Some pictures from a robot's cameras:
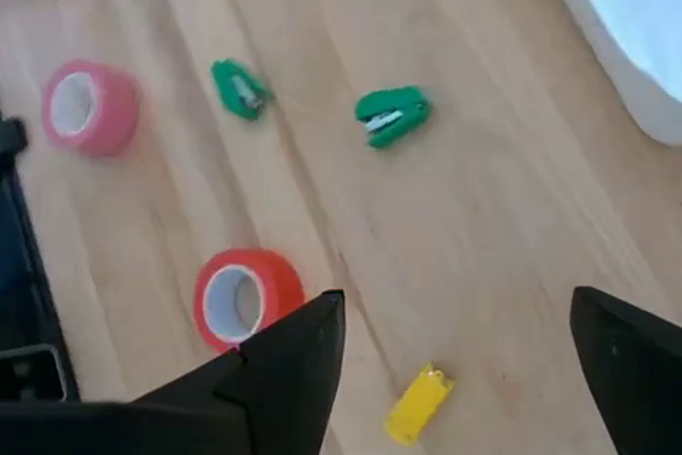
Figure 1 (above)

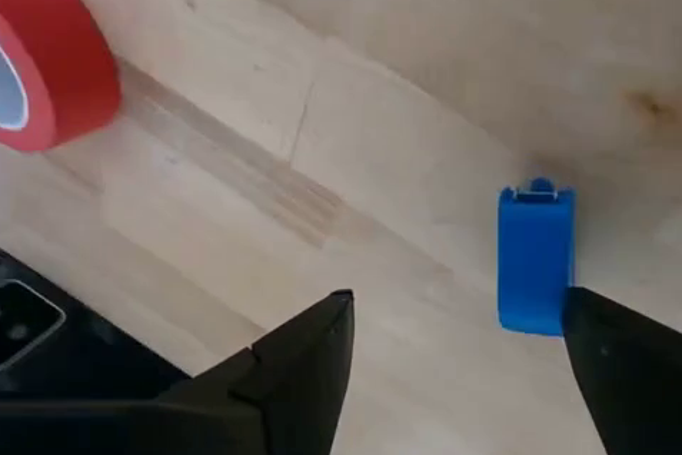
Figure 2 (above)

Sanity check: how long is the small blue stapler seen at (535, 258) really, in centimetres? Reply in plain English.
3.9cm.

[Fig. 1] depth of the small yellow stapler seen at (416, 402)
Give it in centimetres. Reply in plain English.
About 22.6cm from the camera.

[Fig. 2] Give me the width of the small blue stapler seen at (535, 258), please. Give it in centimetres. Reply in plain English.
1.8cm wide.

